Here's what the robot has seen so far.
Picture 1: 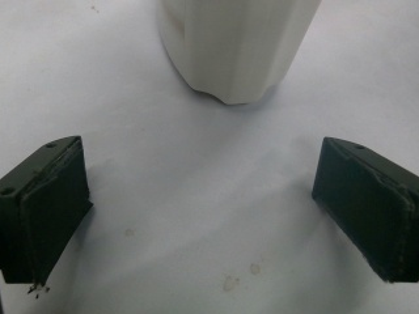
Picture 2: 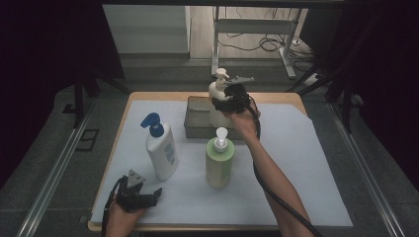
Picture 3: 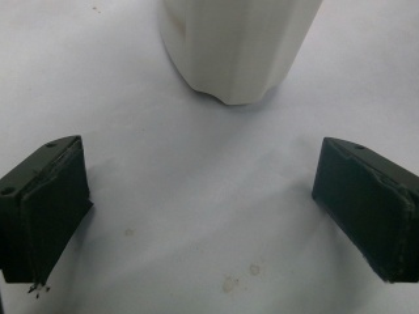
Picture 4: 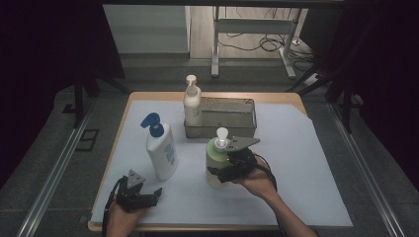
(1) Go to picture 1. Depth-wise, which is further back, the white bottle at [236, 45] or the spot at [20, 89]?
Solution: Between the white bottle at [236, 45] and the spot at [20, 89], the greater distance from the camera belongs to the spot at [20, 89].
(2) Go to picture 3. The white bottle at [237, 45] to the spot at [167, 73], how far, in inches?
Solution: The direct distance between the white bottle at [237, 45] and the spot at [167, 73] works out to 1.7 in.
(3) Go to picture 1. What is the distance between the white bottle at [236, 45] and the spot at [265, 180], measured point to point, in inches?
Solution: The real-world distance between the white bottle at [236, 45] and the spot at [265, 180] is approximately 1.9 in.
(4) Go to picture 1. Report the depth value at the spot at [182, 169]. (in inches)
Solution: Measured from the camera, the spot at [182, 169] is 4.2 in away.
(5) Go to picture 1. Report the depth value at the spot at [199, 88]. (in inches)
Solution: The z-distance from the camera to the spot at [199, 88] is 4.6 in.
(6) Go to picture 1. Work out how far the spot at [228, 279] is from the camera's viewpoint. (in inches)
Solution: The distance from the camera to the spot at [228, 279] is 3.6 in.
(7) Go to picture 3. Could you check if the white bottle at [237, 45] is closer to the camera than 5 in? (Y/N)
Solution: Y
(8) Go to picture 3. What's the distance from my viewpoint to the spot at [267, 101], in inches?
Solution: Along the camera's viewing axis, the spot at [267, 101] is 4.9 in out.
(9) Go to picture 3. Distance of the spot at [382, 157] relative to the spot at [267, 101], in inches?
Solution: Going straight from the spot at [267, 101] to the spot at [382, 157] covers 2.1 in.
